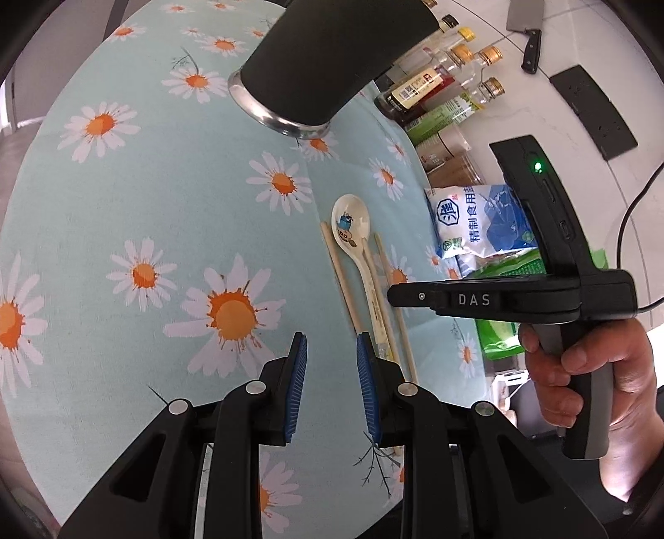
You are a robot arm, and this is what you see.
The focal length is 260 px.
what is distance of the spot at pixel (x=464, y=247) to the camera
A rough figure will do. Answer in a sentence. In this image, the depth of the spot at pixel (x=464, y=247) is roughly 316 mm.
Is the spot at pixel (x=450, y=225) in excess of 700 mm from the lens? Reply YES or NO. NO
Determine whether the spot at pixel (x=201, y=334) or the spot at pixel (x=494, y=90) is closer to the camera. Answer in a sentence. Of the spot at pixel (x=201, y=334) and the spot at pixel (x=494, y=90), the lower depth value goes to the spot at pixel (x=201, y=334).
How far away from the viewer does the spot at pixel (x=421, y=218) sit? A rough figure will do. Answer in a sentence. Relative to the camera, the spot at pixel (x=421, y=218) sits at a depth of 310 mm.
